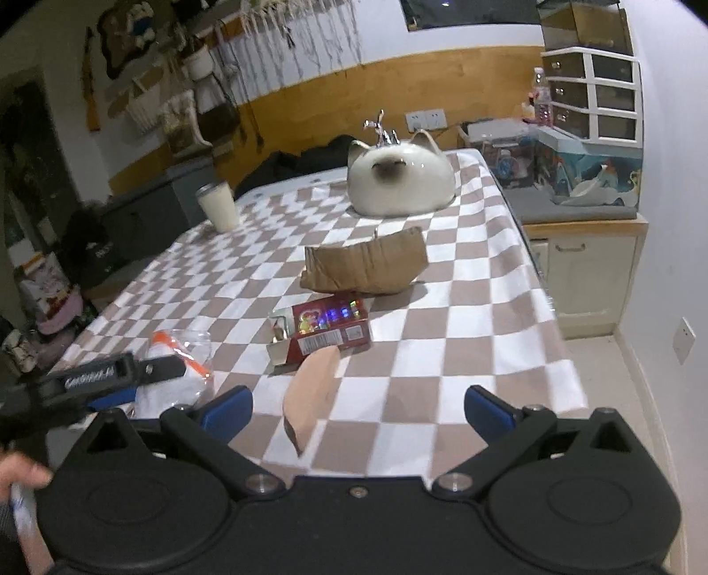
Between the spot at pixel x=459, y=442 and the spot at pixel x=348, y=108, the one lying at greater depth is the spot at pixel x=348, y=108.
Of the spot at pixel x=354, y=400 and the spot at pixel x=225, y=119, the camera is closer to the spot at pixel x=354, y=400.
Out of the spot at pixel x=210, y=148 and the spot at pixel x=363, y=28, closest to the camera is the spot at pixel x=363, y=28.
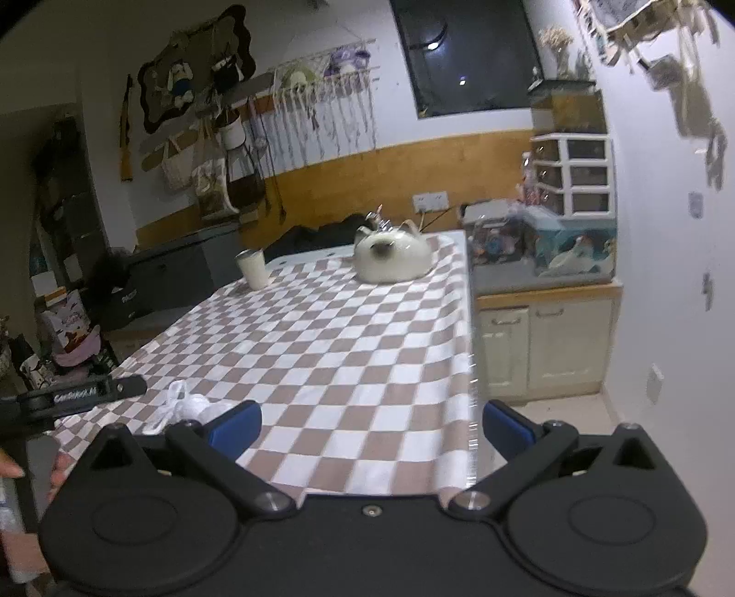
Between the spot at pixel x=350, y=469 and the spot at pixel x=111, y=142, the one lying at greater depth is the spot at pixel x=111, y=142.
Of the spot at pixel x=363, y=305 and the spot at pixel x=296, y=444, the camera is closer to the spot at pixel x=296, y=444.
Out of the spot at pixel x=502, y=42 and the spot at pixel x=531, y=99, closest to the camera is the spot at pixel x=531, y=99.
